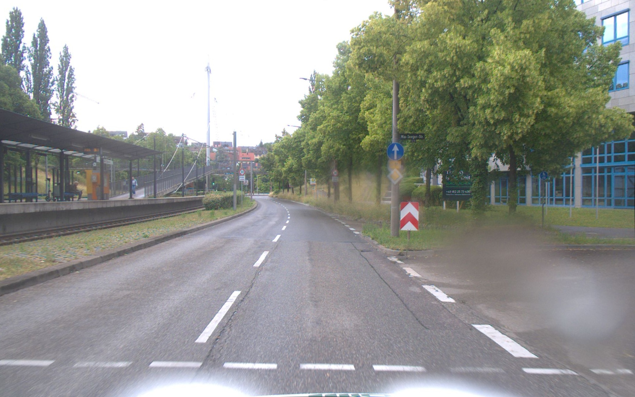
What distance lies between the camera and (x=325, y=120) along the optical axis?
37.9m

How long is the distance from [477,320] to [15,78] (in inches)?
3114

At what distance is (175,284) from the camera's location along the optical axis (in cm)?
927

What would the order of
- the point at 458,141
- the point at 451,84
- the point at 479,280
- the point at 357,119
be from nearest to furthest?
the point at 479,280, the point at 451,84, the point at 458,141, the point at 357,119

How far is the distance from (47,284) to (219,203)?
31233 millimetres

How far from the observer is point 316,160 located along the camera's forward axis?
4530 cm

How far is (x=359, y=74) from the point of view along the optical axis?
16.5 meters

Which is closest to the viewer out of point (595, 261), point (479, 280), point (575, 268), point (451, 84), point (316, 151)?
point (479, 280)

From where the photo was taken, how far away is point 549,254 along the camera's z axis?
15.4 metres

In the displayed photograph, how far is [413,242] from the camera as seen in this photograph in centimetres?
1656

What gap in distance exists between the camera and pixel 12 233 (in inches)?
800

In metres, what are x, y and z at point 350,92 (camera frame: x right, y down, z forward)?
(1.97, -6.95, 37.88)

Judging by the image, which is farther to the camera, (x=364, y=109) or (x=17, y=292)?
(x=364, y=109)

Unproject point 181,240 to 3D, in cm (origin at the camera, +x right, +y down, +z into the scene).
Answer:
(-477, 143, 1799)

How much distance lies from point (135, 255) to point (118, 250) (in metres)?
0.41

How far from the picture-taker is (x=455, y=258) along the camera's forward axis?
14458 mm

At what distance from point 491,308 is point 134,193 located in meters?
44.0

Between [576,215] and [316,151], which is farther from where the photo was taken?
[316,151]

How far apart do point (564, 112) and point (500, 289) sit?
7941mm

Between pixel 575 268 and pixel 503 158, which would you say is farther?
pixel 503 158

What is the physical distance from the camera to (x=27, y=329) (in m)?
6.10

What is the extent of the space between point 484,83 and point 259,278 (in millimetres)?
8423

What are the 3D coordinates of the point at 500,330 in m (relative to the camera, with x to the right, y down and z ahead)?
(2.18, 1.59, 6.57)
